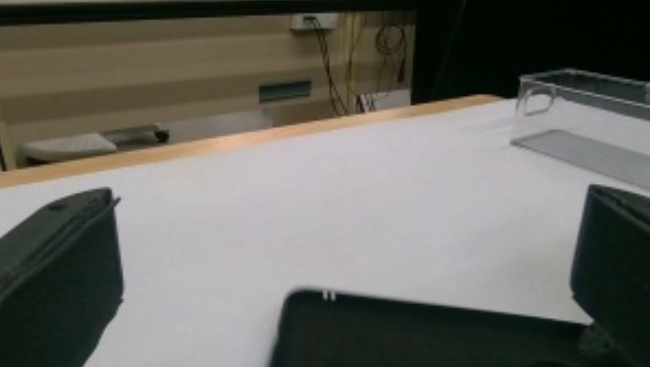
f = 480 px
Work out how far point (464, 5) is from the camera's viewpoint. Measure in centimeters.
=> 146.0
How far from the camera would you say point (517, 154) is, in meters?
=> 0.508
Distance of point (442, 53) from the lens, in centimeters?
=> 157.1
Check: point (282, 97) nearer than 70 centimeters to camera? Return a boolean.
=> false
